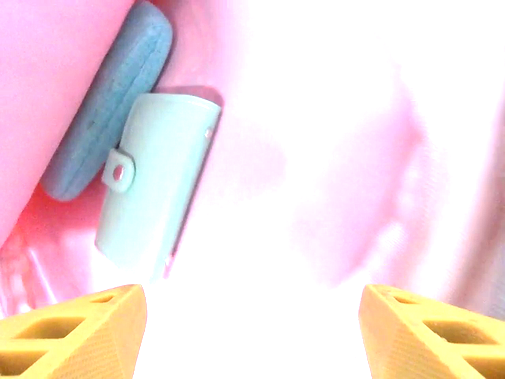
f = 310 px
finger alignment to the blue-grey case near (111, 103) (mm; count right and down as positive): [-81, -36]
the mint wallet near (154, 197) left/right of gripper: left
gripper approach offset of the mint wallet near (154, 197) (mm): 73
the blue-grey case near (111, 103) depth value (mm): 176
